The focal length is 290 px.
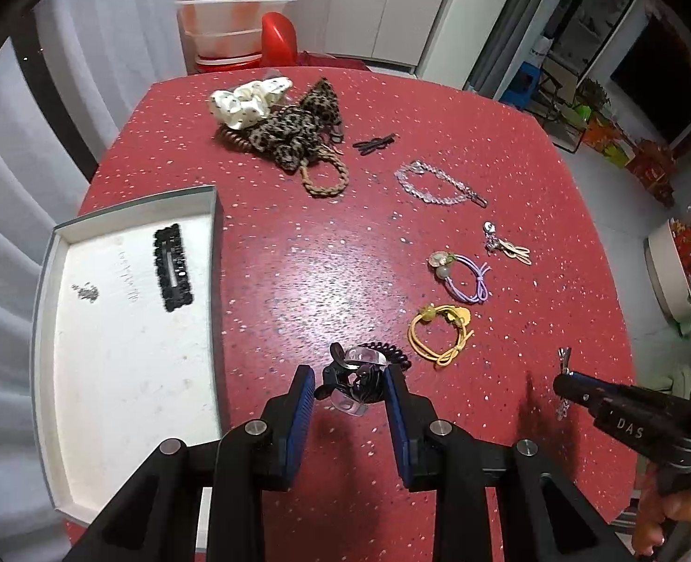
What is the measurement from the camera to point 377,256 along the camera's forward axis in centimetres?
25.2

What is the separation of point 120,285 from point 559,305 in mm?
460

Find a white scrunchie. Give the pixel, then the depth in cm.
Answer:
(248, 99), 27.0 cm

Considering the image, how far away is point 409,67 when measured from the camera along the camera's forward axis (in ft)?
4.713

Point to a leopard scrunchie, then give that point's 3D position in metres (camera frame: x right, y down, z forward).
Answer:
(295,129), at (-0.051, -0.155, 0.262)

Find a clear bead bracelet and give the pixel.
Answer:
[433,188]

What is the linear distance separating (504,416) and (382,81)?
0.491 m

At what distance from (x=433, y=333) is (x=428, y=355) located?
0.76 inches

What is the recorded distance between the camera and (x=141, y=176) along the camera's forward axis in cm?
25.5

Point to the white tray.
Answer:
(48, 400)

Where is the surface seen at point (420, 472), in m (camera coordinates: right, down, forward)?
(0.020, 0.050, 0.061)

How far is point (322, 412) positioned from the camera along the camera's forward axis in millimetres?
195

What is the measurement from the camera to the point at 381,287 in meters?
0.241

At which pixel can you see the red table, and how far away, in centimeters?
(346,270), 24.2 centimeters

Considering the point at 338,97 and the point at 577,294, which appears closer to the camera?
the point at 577,294

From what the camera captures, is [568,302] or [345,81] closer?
[568,302]

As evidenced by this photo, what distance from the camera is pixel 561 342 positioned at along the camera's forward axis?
0.248 m

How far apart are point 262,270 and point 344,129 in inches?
8.05

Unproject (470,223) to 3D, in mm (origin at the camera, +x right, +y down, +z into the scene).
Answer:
(134, -64, 285)

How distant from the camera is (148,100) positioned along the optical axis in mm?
317

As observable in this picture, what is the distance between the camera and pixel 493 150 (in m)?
0.352

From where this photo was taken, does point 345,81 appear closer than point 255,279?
No

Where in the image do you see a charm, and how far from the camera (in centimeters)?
(505,246), 27.4 centimeters
